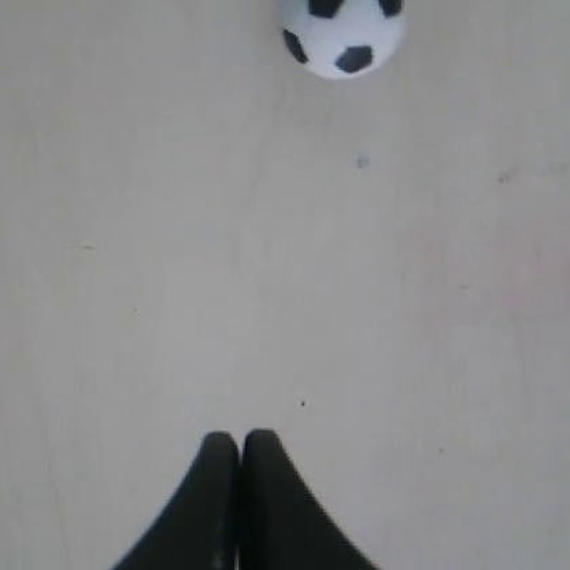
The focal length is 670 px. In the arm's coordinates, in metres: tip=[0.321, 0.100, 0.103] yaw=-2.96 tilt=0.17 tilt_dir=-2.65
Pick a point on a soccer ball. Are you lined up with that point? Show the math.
Soccer ball: at (341, 40)
Where the gripper would land: (187, 297)
Gap right in the picture ≈ 0.038 m
Gap up in the picture ≈ 0.079 m
Picture right, in the arm's axes = (cos(yaw), sin(yaw)) = (cos(-2.96), sin(-2.96)) = (-0.984, -0.181)
Picture up, in the arm's axes = (-sin(yaw), cos(yaw)) = (0.181, -0.984)
Move = gap right * picture right + gap up * picture up = 0.038 * (-0.984, -0.181) + 0.079 * (0.181, -0.984) = (-0.023, -0.085) m
Target = tip + move = (0.321, 0.100) + (-0.023, -0.085) = (0.298, 0.015) m
Distance to move = sqrt((-0.023)^2 + (-0.085)^2) = 0.088 m
Lined up (within 0.02 m)? 0.088 >= 0.02, so no
